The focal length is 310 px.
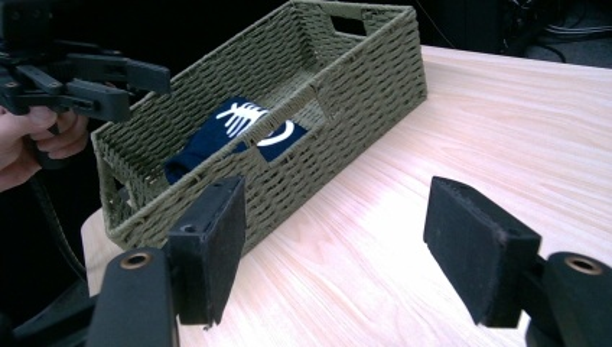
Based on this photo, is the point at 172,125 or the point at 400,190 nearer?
the point at 400,190

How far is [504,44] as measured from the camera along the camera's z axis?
4.234 ft

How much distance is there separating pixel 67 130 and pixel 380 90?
0.321 m

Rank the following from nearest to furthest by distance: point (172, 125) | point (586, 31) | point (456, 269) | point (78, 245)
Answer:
point (456, 269), point (172, 125), point (78, 245), point (586, 31)

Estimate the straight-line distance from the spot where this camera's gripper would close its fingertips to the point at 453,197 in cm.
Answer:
4.2

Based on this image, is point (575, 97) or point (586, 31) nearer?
point (575, 97)

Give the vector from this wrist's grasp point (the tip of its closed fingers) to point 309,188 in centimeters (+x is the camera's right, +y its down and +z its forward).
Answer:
(-0.4, 1.1, 25.2)

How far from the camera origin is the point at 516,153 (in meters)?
0.311

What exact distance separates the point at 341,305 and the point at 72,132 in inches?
11.40

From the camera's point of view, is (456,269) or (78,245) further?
(78,245)

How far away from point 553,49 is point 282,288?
1.683 meters

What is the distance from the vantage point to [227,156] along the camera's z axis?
29.2 centimetres

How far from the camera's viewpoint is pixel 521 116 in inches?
13.38

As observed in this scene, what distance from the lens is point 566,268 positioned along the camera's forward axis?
6.0cm

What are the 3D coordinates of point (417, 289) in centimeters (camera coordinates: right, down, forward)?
(9.4, 9.7, 26.0)

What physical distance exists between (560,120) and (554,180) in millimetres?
81

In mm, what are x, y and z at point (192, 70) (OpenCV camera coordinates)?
(-174, -159, 482)

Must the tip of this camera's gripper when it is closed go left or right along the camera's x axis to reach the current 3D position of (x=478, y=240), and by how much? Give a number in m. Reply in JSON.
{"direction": "right", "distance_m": 0.032}

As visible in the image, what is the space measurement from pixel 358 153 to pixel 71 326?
350 millimetres

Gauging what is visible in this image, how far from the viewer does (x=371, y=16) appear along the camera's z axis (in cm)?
40.2

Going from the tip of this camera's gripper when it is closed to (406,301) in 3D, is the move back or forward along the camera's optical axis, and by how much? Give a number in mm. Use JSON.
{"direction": "forward", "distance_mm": 145}

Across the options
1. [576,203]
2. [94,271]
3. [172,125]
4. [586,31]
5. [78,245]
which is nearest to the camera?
[576,203]

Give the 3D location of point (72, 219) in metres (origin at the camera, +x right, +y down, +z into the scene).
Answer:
(-0.785, 0.154, 1.050)

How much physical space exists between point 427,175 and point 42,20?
38.0cm

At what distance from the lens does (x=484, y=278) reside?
0.234 ft

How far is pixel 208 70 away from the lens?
496 millimetres

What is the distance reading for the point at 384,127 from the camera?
1.289 ft
